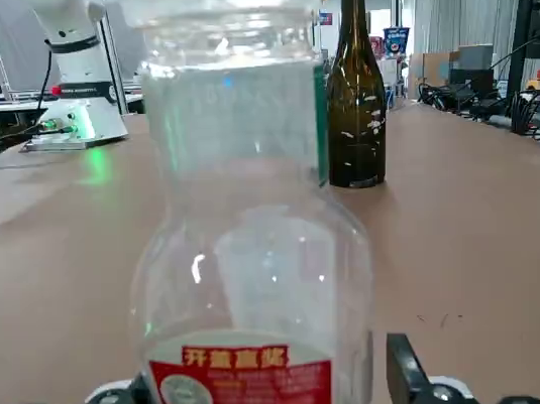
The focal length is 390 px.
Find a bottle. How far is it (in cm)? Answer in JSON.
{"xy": [356, 87], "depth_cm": 51.4}
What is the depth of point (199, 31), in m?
0.097
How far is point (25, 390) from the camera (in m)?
0.229
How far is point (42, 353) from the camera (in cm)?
25.8
